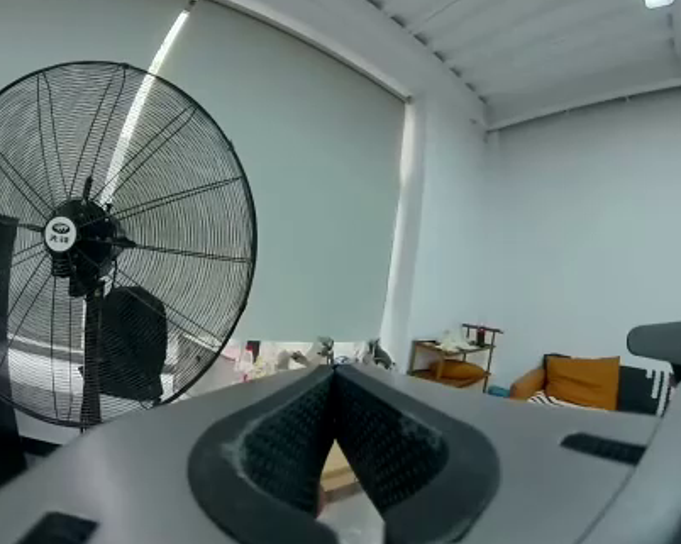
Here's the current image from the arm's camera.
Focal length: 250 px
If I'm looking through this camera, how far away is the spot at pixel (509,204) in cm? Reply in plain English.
Relative to the camera, the spot at pixel (509,204) sits at a depth of 209.7 centimeters.
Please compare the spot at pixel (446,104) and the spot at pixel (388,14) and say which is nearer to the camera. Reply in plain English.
Between the spot at pixel (446,104) and the spot at pixel (388,14), the one more in the foreground is the spot at pixel (388,14).
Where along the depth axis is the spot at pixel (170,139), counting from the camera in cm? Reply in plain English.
The photo places the spot at pixel (170,139) at a depth of 46.5 centimeters.
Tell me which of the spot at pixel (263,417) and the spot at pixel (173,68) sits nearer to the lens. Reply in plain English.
Of the spot at pixel (263,417) and the spot at pixel (173,68), nearest the camera position is the spot at pixel (263,417).
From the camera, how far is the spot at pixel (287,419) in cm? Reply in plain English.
The scene depth at the spot at pixel (287,419) is 7.6 centimeters.
